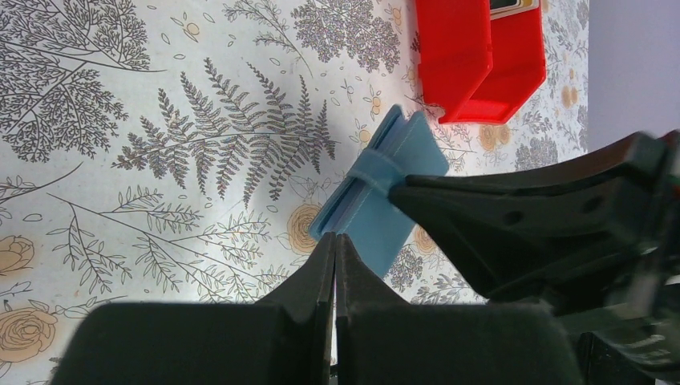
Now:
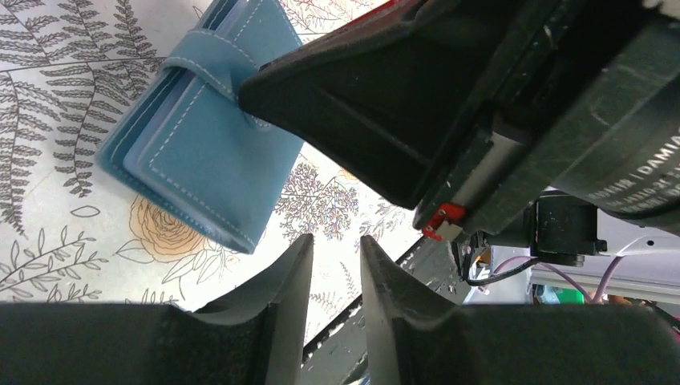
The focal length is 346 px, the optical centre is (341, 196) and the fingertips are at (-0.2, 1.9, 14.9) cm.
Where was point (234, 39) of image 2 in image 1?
[393, 155]
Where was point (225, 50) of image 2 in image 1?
[386, 166]
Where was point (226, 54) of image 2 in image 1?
[386, 168]
